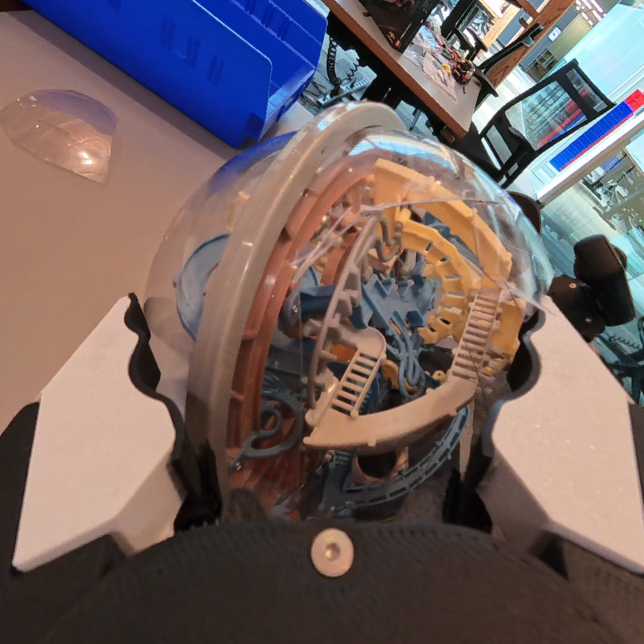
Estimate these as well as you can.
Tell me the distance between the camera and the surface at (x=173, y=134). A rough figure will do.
I'd say 34 cm.

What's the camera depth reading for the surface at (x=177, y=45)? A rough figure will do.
The surface at (x=177, y=45) sits about 30 cm away.

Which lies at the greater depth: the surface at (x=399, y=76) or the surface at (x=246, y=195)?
I'd go with the surface at (x=399, y=76).

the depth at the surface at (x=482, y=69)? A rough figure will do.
241 cm.

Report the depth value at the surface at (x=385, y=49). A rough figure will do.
Close to 124 cm.

